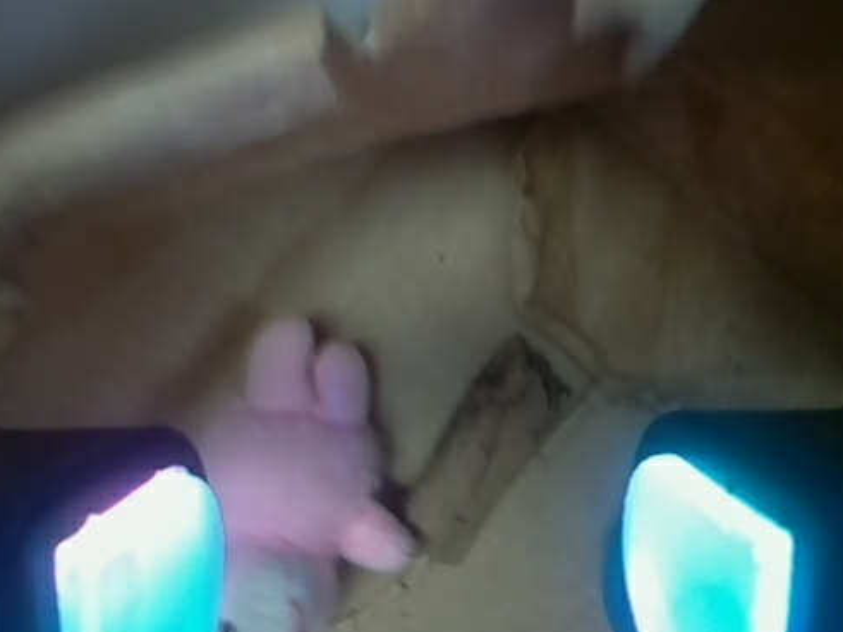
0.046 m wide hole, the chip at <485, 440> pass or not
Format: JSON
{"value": true}
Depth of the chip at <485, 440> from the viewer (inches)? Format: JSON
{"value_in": 5}
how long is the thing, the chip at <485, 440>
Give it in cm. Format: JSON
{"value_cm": 5}
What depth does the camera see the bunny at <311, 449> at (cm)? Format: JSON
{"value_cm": 12}
